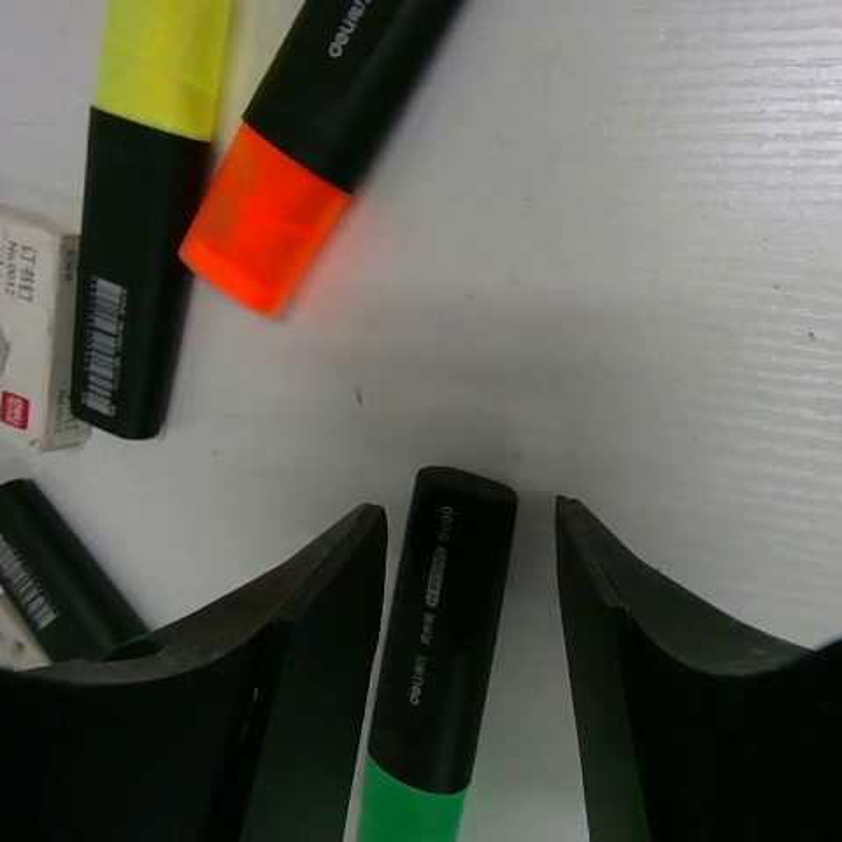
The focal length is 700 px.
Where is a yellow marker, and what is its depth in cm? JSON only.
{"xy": [153, 113], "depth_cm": 14.2}
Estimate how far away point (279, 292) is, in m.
0.149
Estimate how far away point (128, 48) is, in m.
0.140
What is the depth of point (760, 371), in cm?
13.7
